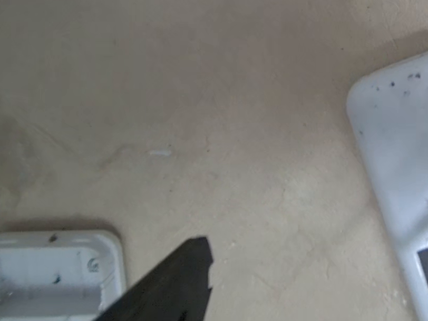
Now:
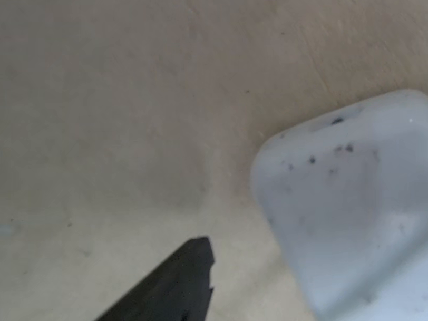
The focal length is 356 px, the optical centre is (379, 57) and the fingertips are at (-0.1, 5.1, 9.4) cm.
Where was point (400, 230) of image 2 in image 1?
out of view
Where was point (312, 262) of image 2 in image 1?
[389, 169]
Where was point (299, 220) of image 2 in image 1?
[381, 132]
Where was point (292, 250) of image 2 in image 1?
[374, 158]
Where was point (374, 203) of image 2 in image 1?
out of view
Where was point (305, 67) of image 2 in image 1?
[382, 31]
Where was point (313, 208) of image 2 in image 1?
[391, 122]
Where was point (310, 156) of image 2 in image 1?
[391, 81]
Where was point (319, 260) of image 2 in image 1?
[394, 167]
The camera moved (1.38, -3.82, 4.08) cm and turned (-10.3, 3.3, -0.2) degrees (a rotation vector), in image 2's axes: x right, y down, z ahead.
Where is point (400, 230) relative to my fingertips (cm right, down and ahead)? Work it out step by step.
In image 1: out of view, so can't triangulate
Depth ~ 9.7 cm
Right of the camera ~ 0.6 cm
Down from the camera ~ 4.4 cm
From the fingertips = (right, down, depth) - fingertips = (0.6, 4.4, 9.7) - (-0.1, 5.1, 9.4) = (0.7, -0.7, 0.3) cm
Would closing now pinch that exact spot? maybe
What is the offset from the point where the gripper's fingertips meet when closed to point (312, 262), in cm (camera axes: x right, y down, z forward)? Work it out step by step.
In image 1: (389, 169)
Lens distortion: small
Without the rotation = (389, 169) rotated by (10.3, -3.3, 0.2) degrees = (368, 102)
Parallax in y = 102 - 262 = -160 px
Pixels from centre = 102 - 57 = 45 px
Depth = (focal length * move down - pixels from centre * move ahead) / parallax = (356 * (-3.82) - 45 * 4.08) / (-160) = (-1359.92 - 183.6) / (-160) = -1543.52 / (-160) = 9.6 cm
Right of the camera ~ -1.8 cm
Down from the camera ~ 5.2 cm
From the fingertips = (right, down, depth) - fingertips = (-1.8, 5.2, 9.6) - (-0.1, 5.1, 9.4) = (-1.7, 0.1, 0.2) cm
Would closing now pinch that exact spot? yes
